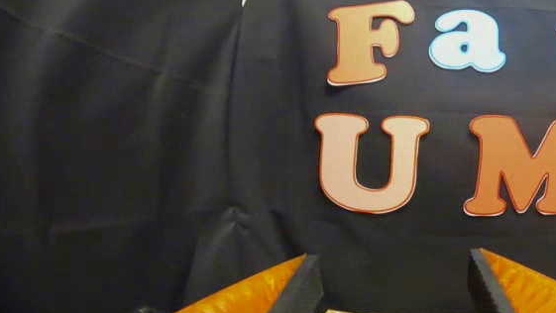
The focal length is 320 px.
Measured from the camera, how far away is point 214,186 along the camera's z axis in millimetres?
957

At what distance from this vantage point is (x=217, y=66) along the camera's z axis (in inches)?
38.32

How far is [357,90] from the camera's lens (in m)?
0.925

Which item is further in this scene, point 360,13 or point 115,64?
point 360,13

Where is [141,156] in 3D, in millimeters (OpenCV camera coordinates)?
(-328, 12, 702)

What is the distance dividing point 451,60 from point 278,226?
0.813 metres

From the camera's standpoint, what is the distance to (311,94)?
999 mm

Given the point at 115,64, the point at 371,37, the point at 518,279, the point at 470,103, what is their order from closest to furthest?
the point at 518,279, the point at 115,64, the point at 470,103, the point at 371,37

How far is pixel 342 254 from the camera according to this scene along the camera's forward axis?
92.6cm

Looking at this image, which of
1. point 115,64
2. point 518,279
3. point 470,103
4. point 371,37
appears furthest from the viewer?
point 371,37

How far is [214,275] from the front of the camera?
34.46 inches

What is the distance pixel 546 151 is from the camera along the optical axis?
632mm

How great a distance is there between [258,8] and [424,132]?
2.687 feet

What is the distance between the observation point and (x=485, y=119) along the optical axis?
0.728m

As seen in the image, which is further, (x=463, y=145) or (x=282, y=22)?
(x=282, y=22)

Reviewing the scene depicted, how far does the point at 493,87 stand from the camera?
2.377ft

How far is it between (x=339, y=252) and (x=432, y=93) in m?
0.616

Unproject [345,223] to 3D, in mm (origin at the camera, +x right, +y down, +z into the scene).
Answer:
(191, 230, 920)

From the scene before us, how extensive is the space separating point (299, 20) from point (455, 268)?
3.547 feet

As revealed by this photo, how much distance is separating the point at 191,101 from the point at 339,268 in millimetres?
707

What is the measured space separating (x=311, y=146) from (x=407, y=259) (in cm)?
48.5

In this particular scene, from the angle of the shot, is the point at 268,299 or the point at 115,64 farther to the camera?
the point at 115,64

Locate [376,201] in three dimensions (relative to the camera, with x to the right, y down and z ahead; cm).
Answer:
(27.4, 15.2, 87.2)
